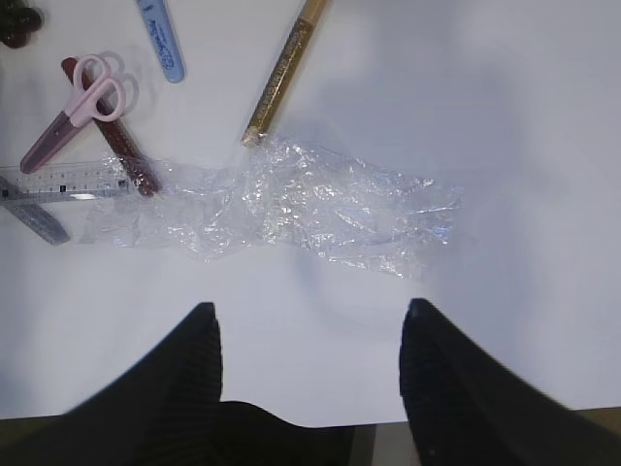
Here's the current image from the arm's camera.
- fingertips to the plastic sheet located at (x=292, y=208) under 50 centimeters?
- Yep.
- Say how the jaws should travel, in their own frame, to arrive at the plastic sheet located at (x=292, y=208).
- 0.8 centimeters left; 7.0 centimeters down; 22.8 centimeters forward.
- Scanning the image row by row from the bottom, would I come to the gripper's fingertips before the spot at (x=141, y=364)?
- Nope.
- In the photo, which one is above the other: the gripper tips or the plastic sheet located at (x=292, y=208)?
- The plastic sheet located at (x=292, y=208).
